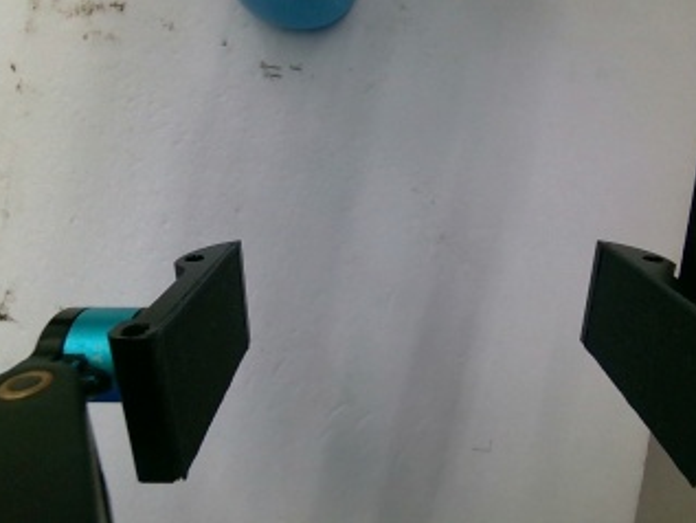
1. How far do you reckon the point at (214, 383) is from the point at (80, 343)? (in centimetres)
Roughly 2.3 centimetres
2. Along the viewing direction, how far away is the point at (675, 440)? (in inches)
Roughly 2.9 inches
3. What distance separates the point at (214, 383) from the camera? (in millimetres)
Roughly 89 millimetres
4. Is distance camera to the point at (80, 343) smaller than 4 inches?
Yes
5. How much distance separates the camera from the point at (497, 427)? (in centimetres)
Roughly 18.2 centimetres
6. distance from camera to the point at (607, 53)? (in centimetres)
Roughly 17.1 centimetres
